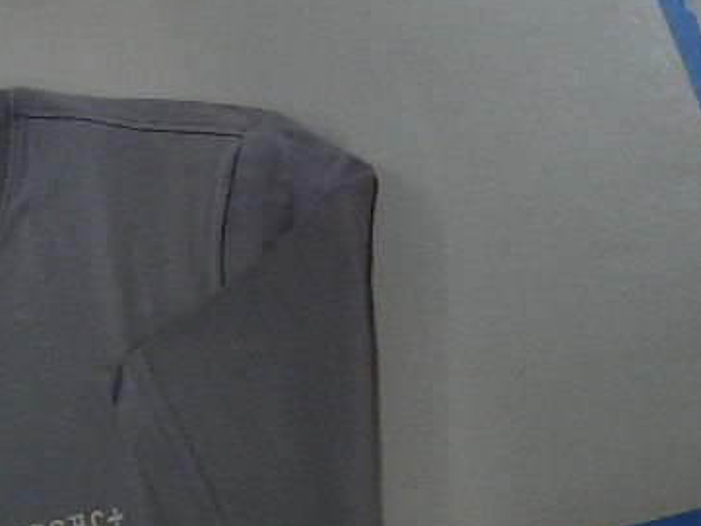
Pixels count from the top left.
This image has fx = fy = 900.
From where the picture was taken, point x=391, y=125 is about 0.36 m away.
From the viewpoint of this photo, point x=548, y=338 is 0.32 m away.
Straight-line distance, point x=472, y=26 to point x=548, y=338: 0.13 m.
Point x=433, y=43 is at a depth of 0.36 m.
Relative to the camera, point x=472, y=26 sits at a depth of 0.36 m.
Of point x=630, y=519 and point x=121, y=175, the lower depth value goes to point x=630, y=519.
The actual distance between point x=630, y=519 and point x=391, y=125 is close to 0.17 m.
From the look of it, point x=263, y=119 is 0.38 m from the camera.
